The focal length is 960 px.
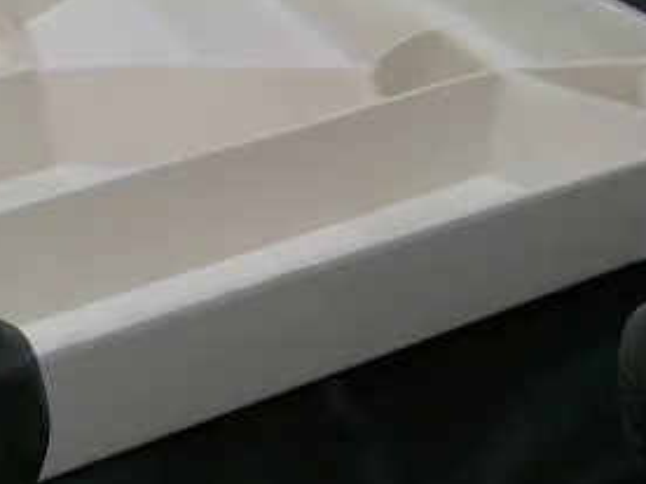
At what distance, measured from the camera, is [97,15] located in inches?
14.73

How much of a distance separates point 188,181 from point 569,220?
89mm

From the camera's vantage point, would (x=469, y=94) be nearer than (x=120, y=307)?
No

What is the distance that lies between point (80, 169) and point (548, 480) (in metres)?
0.161

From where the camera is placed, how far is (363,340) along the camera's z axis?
0.718 ft

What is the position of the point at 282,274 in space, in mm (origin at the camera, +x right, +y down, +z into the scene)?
(-9, 7, 199)

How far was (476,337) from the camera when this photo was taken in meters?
0.232

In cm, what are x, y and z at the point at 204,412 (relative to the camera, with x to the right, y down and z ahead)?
(-2.6, 3.8, 20.9)

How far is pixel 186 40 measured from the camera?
1.178 feet

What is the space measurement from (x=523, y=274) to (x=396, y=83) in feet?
0.313

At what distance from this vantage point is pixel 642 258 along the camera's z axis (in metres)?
0.245

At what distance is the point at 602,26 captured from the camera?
28.8cm

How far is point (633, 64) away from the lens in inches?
10.40

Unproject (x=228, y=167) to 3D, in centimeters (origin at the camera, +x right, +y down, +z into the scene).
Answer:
(-2.3, -1.8, 22.9)

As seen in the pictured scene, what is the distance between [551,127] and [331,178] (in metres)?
0.061

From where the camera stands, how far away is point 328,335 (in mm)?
214

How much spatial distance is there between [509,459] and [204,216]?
0.296ft

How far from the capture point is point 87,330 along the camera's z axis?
0.608 feet

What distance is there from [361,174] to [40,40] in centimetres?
16.8

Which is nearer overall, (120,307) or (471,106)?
(120,307)
